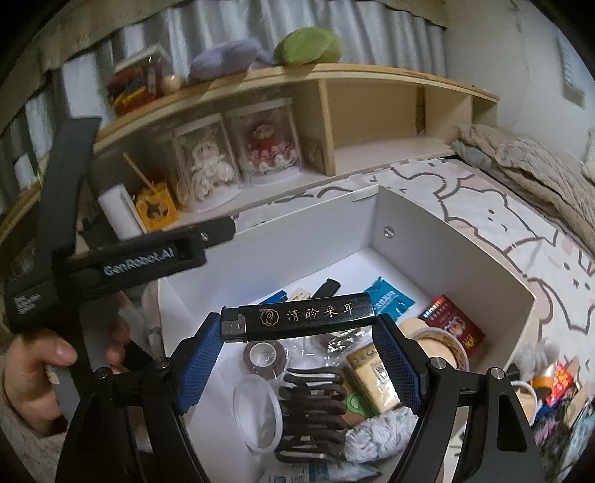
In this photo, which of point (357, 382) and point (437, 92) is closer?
point (357, 382)

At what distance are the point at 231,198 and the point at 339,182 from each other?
10.41 inches

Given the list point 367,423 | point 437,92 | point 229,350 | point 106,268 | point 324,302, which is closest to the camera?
point 106,268

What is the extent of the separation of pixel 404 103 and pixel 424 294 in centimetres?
87.7

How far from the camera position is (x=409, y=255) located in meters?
0.304

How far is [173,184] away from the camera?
0.514 metres

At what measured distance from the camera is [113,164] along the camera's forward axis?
1.660 feet

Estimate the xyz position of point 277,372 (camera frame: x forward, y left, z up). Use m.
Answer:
(0.217, 0.023, -0.121)

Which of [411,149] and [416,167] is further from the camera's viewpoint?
[411,149]

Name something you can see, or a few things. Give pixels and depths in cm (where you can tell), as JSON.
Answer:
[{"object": "white open-topped box", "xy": [439, 256], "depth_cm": 25.5}, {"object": "brown tape roll", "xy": [265, 356], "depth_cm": 22.6}, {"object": "clear round lid", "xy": [257, 412]}, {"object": "blue foil sachet", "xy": [386, 301], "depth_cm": 27.7}, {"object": "black lighter", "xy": [297, 316], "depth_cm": 10.8}, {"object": "yellow-beige packet", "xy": [372, 382], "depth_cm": 18.8}]

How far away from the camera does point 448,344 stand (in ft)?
0.682

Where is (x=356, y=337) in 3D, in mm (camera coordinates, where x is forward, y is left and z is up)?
(233, -62, -88)

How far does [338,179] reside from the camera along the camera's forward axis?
0.542 meters

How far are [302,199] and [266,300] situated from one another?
10.16 inches

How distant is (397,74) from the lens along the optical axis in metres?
0.423

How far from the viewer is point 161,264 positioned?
9.4cm

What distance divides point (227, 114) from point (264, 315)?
53.1 cm

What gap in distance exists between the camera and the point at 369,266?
0.345 metres
